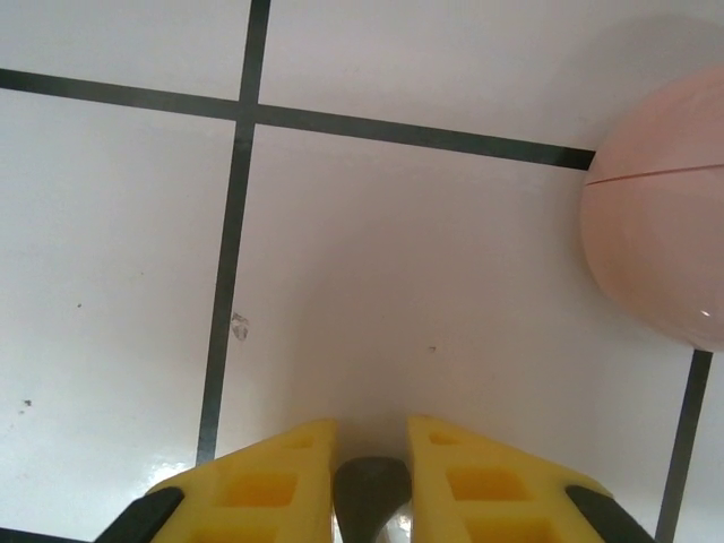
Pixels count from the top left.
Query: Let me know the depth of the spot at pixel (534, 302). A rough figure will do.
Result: Looks like 9 cm.
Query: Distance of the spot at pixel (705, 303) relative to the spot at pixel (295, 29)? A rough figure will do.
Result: Estimated: 9 cm.
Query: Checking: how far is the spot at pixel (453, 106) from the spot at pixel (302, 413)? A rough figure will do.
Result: Straight line: 7 cm.
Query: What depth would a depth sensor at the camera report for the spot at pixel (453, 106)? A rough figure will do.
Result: The camera is 9 cm from the spot at pixel (453, 106).
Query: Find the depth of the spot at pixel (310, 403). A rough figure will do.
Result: 9 cm from the camera.
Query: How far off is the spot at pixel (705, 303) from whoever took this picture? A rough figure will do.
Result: 7 cm from the camera.
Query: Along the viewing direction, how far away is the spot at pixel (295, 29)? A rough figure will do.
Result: Depth: 9 cm.
